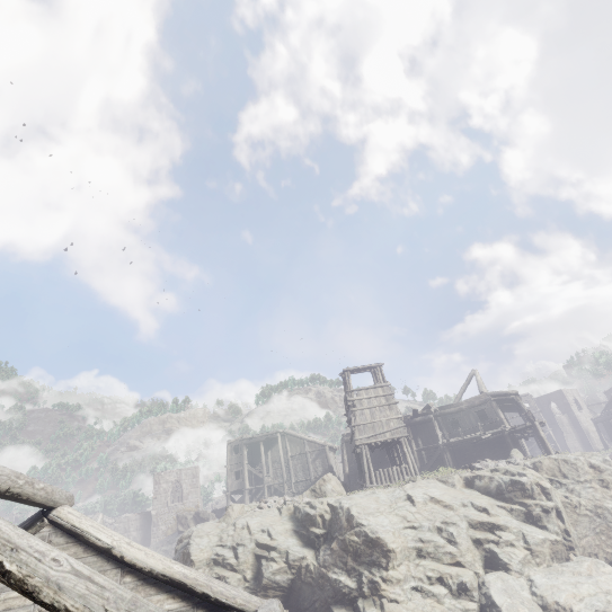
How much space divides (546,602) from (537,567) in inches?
115

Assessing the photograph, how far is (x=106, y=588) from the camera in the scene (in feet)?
13.0

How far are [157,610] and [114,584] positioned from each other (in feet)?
1.79

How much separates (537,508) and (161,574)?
17004 millimetres

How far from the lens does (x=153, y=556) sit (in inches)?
309

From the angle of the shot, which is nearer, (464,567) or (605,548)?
(464,567)

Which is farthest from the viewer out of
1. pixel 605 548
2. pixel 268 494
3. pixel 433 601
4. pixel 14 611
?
pixel 268 494

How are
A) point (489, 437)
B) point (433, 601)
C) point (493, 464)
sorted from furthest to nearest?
point (489, 437) > point (493, 464) > point (433, 601)

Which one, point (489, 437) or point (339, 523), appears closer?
point (339, 523)

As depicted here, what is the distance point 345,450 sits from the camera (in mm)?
35316

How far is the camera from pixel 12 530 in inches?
163

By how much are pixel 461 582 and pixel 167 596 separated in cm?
1144

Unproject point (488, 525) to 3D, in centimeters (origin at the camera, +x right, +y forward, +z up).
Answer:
(792, 1561, -960)

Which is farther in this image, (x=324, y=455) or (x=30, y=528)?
(x=324, y=455)

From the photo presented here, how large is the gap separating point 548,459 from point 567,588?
8.50 meters

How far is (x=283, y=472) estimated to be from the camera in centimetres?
4144

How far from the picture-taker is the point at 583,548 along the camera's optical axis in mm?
17044

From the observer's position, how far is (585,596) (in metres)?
12.5

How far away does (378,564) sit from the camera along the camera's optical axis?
13.9 meters

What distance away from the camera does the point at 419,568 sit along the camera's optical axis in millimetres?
14055

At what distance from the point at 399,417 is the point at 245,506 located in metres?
11.7

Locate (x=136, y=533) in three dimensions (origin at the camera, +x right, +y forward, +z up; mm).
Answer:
(-22338, 49416, -30565)

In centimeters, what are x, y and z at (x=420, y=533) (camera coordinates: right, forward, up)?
(480, 1507, -954)
